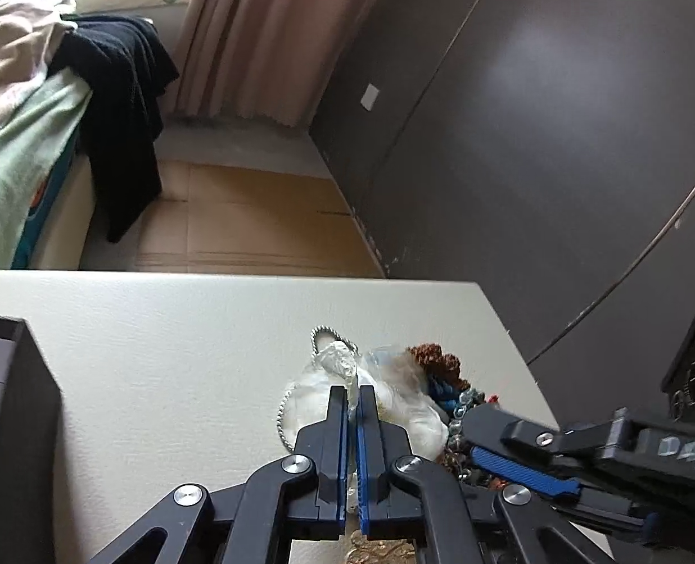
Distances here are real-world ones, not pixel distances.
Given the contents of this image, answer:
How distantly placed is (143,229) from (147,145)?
221 millimetres

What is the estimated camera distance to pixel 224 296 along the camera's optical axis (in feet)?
0.662

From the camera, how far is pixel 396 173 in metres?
0.997

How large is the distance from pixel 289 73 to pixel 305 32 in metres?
0.195

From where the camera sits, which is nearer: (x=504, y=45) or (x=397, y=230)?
(x=504, y=45)

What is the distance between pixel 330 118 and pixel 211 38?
2.026 ft

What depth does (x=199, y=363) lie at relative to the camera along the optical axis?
0.545 feet

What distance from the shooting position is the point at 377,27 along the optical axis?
1083mm

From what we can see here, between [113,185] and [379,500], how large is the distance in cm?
83.1

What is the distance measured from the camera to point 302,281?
9.35 inches

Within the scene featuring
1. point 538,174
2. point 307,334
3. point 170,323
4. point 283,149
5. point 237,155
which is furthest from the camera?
point 283,149

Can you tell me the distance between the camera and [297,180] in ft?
4.012

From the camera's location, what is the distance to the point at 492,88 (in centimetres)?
67.7

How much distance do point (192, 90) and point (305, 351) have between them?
136.9 cm

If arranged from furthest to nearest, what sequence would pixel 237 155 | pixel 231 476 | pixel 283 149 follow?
pixel 283 149, pixel 237 155, pixel 231 476

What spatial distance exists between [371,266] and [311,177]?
475mm

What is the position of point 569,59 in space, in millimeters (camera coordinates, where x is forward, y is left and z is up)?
(492, -451, 471)

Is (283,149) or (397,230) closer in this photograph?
(397,230)

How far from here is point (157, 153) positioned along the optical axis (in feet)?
3.382

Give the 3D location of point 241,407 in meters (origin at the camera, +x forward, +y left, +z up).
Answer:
(0.159, 0.053, -0.062)

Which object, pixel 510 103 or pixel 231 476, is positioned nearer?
pixel 231 476

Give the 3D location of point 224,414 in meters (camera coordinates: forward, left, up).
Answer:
(0.153, 0.061, -0.064)

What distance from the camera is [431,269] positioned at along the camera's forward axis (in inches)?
34.03
